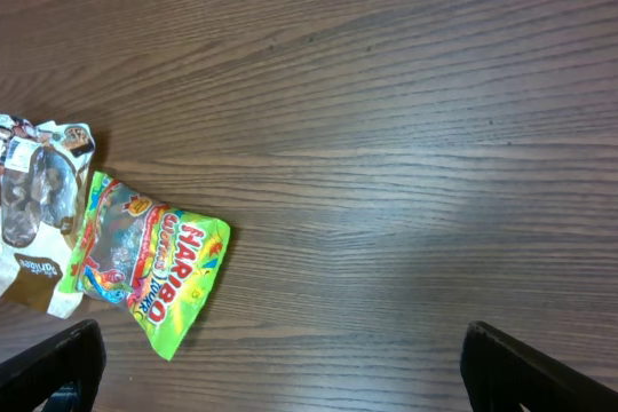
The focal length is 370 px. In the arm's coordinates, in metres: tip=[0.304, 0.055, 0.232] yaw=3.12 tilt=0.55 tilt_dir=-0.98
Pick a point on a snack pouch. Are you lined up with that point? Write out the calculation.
Snack pouch: at (150, 250)
Going straight down, the gripper lands at: (374, 247)
Gap right in the picture ≈ -0.218 m
Gap up in the picture ≈ -0.009 m
Picture right, in the arm's axes = (cos(yaw), sin(yaw)) = (cos(3.12), sin(3.12)) = (-1.000, 0.022)
Picture up, in the arm's axes = (-sin(yaw), cos(yaw)) = (-0.022, -1.000)
Move = gap right × picture right + gap up × picture up = -0.218 × (-1.000, 0.022) + (-0.009) × (-0.022, -1.000) = (0.218, 0.004) m
Target = tip + move = (0.304, 0.055) + (0.218, 0.004) = (0.522, 0.059) m
Distance to move = √(0.218² + 0.004²) = 0.218 m
Lined up (within 0.02 m)? 0.218 ≥ 0.02, so no
